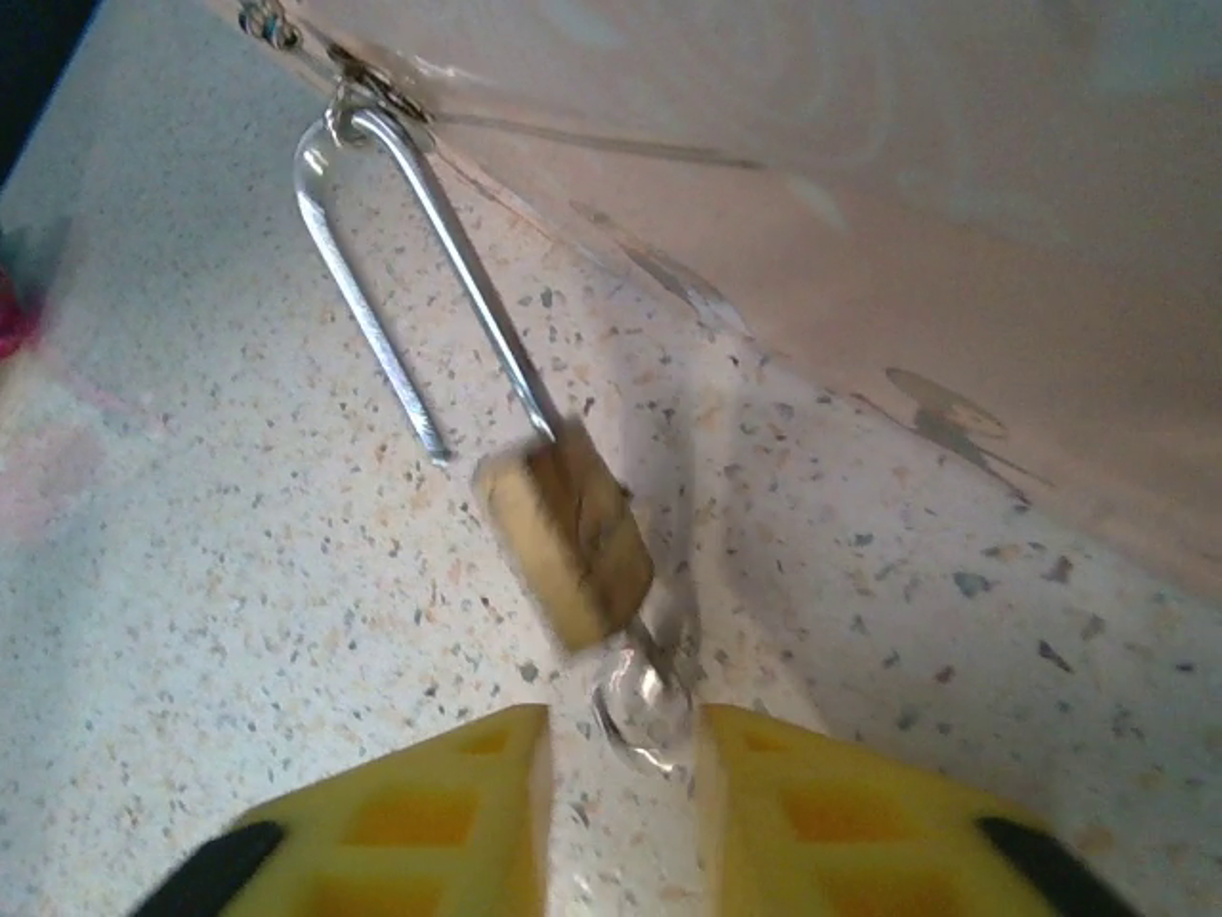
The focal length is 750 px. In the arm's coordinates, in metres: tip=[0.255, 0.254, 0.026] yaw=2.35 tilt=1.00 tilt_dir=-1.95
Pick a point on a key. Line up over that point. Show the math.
Key: at (644, 702)
Going straight down, the gripper lands at: (690, 751)
Offset right in the image ≈ -0.007 m
Offset up in the image ≈ 0.007 m
Image right, in the arm's axes = (cos(yaw), sin(yaw)) = (cos(2.35), sin(2.35)) = (-0.703, 0.711)
Image up, in the arm's axes = (-sin(yaw), cos(yaw)) = (-0.711, -0.703)
Move = offset right * image right + offset up * image up = -0.007 * (-0.703, 0.711) + 0.007 * (-0.711, -0.703) = (0.000, -0.010) m
Goal = tip + move = (0.255, 0.254) + (0.000, -0.010) = (0.255, 0.244) m
Distance to move = sqrt(0.000^2 + (-0.010)^2) = 0.010 m
Lined up before the move (within 0.02 m)? 0.010 < 0.02, so yes
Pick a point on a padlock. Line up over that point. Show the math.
Padlock: at (568, 533)
Going straight down, the gripper lands at: (690, 751)
Offset right in the image ≈ 0.001 m
Offset up in the image ≈ 0.023 m
Image right, in the arm's axes = (cos(yaw), sin(yaw)) = (cos(2.35), sin(2.35)) = (-0.703, 0.711)
Image up, in the arm's axes = (-sin(yaw), cos(yaw)) = (-0.711, -0.703)
Move = offset right * image right + offset up * image up = 0.001 * (-0.703, 0.711) + 0.023 * (-0.711, -0.703) = (-0.017, -0.015) m
Goal = tip + move = (0.255, 0.254) + (-0.017, -0.015) = (0.238, 0.239) m
Distance to move = sqrt((-0.017)^2 + (-0.015)^2) = 0.023 m
Lined up before the move (within 0.02 m)? 0.023 >= 0.02, so no
